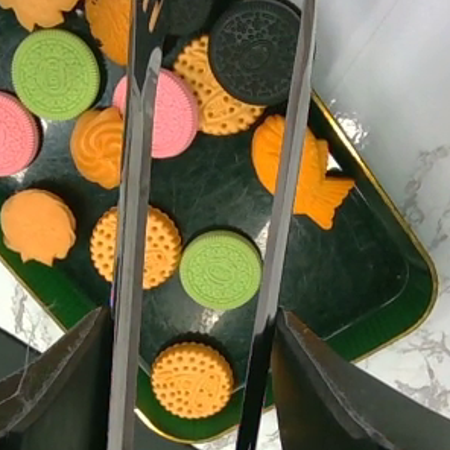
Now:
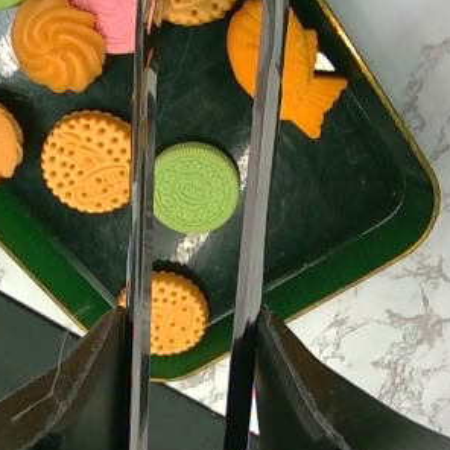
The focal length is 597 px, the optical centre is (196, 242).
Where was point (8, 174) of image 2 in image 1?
[61, 255]
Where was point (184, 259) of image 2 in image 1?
[212, 331]
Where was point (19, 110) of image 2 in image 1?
[73, 202]
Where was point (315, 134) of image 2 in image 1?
[327, 225]
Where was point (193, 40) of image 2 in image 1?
[223, 147]
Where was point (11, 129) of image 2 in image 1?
[66, 218]
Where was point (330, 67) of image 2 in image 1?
[339, 170]
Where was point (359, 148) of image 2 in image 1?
[366, 237]
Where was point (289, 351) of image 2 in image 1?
on the gripper
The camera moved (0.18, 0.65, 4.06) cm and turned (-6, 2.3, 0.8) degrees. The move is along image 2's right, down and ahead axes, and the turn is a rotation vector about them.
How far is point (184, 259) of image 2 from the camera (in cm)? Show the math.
Same point in image 1: (212, 331)
Lens distortion: small
With the camera's turn undone = (212, 331) rotated by (6, -2.3, -0.8) degrees = (189, 268)
Disparity in y = 268 - 259 = 9 px, too small to triangulate
Depth ≈ 30.4 cm
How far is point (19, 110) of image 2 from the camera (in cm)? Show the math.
Same point in image 1: (73, 202)
Lens distortion: small
With the camera's turn undone = (73, 202) rotated by (6, -2.3, -0.8) degrees = (45, 140)
Disparity in y = 140 - 110 = 30 px
Pixels from centre = 140 - 242 = -102 px
Depth = (focal length · move down - pixels from centre · move ahead) / disparity = (597 · 0.65 - (-102) · 4.06) / 30 = (388.05 - (-414.12)) / 30 = 802.17 / 30 = 26.7 cm
